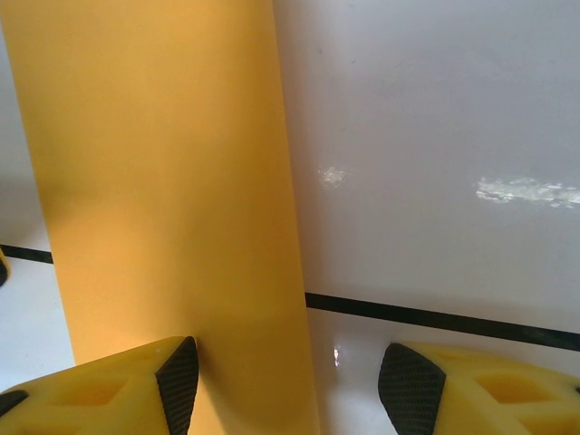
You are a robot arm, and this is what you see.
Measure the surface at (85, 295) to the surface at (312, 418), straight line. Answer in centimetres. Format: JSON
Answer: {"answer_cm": 7.2}
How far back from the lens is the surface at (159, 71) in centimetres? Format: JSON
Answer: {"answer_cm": 7.9}
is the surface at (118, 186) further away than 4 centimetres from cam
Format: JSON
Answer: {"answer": true}
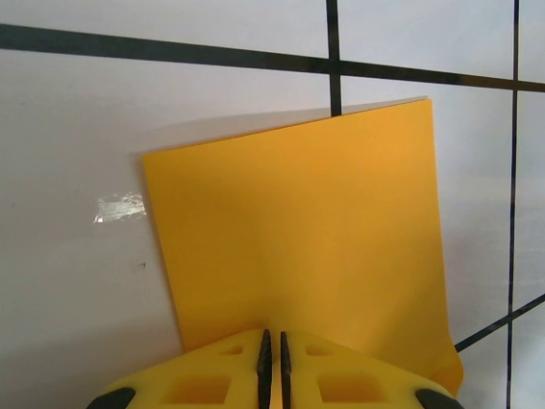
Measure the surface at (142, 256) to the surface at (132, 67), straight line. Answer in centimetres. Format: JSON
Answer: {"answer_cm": 3.7}
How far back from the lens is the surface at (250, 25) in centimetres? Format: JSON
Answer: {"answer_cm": 8.7}
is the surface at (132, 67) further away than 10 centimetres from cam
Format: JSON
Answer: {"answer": false}
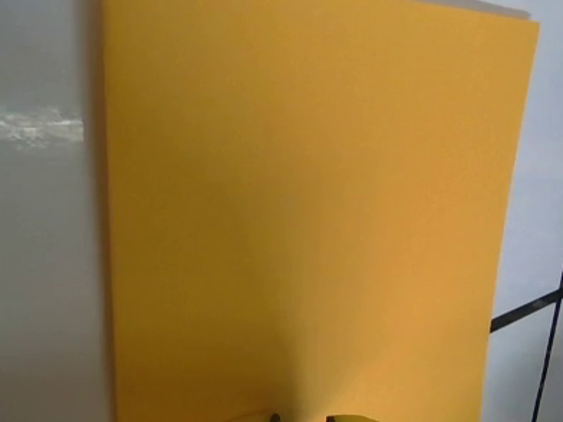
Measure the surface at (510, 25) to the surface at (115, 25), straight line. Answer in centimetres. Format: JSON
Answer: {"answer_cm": 8.3}
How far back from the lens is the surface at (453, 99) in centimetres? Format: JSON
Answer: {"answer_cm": 10.6}
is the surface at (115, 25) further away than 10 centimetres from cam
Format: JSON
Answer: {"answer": false}
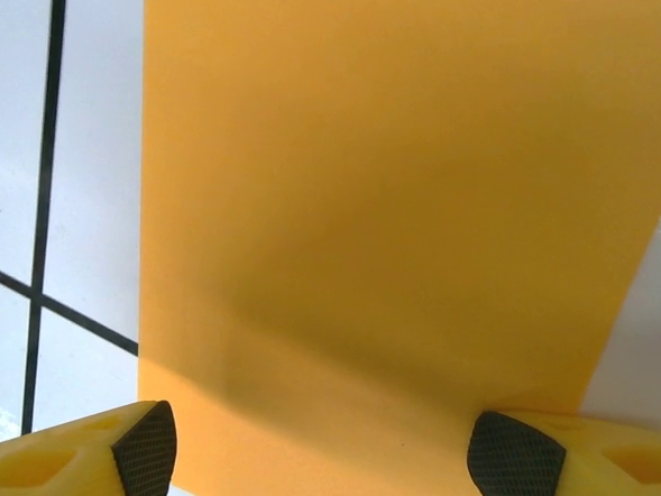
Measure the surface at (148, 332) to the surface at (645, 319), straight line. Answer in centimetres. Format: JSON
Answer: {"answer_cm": 10.4}
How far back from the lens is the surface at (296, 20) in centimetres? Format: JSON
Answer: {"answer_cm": 7.8}
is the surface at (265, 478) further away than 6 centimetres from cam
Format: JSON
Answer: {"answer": true}
